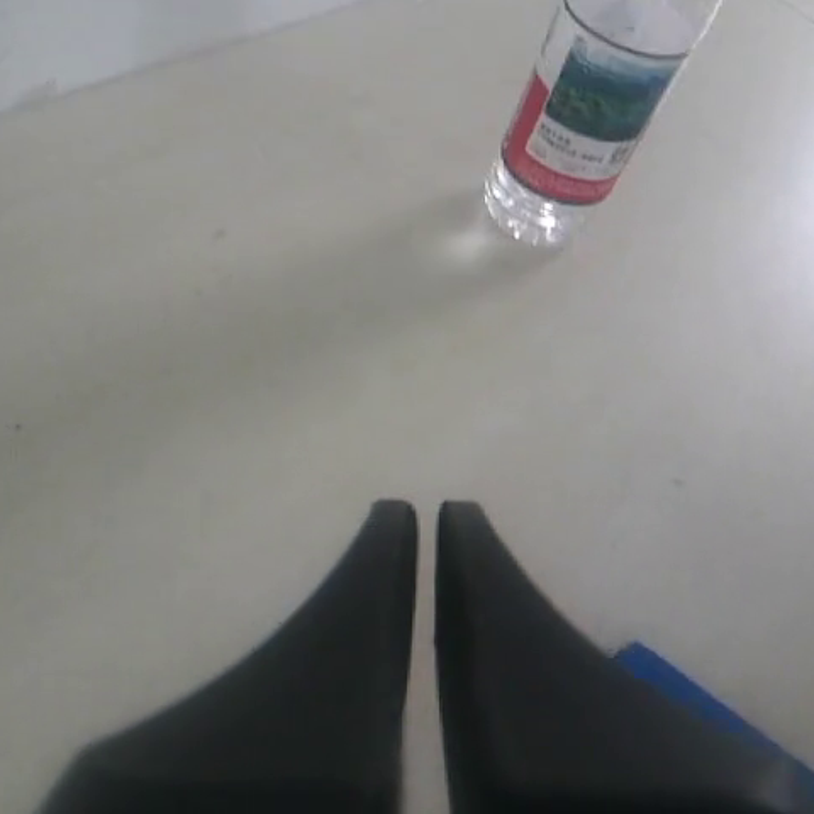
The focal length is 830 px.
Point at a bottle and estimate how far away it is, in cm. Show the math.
Pixel: (611, 58)
Endpoints: (535, 70), (641, 133)
Size in the image = sqrt((641 - 535)**2 + (133 - 70)**2) = 123 px
Actual size ~ 5.6 cm
Depth = focal length * actual size / size in the image = 830 * 5.6 / 123 = 37.8 cm
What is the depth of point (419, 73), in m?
0.524
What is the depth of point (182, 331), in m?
0.364
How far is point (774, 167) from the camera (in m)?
0.555
